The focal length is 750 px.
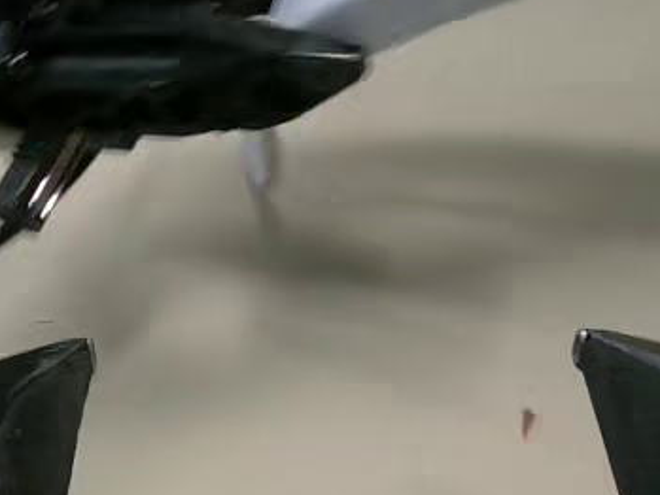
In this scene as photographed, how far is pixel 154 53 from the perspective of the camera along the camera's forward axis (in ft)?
0.456

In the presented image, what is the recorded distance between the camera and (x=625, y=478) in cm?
9.4

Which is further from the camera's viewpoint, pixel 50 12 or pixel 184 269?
pixel 184 269

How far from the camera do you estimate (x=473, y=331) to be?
0.198m

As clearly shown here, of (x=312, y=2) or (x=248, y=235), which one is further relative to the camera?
(x=248, y=235)

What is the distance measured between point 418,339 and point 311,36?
0.099m

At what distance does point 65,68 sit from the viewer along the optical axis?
14.6 cm

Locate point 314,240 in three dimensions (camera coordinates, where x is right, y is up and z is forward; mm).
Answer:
(-5, 2, 251)

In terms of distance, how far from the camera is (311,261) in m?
0.246

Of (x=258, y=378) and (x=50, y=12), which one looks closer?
(x=50, y=12)

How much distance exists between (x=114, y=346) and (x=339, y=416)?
0.356ft

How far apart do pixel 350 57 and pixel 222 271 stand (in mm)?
148

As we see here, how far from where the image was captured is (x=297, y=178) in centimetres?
27.5

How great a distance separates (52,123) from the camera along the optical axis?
6.16 inches

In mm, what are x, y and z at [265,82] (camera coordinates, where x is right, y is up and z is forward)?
(-12, 30, 137)

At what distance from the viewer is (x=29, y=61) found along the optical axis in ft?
0.497

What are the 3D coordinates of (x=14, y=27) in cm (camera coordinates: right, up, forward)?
(-6.6, 4.6, 15.2)

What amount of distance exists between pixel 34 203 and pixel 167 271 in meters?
0.126

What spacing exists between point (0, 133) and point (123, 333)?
0.127 meters

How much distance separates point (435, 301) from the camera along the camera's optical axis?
21.0 centimetres

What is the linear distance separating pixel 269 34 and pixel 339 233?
0.119 meters
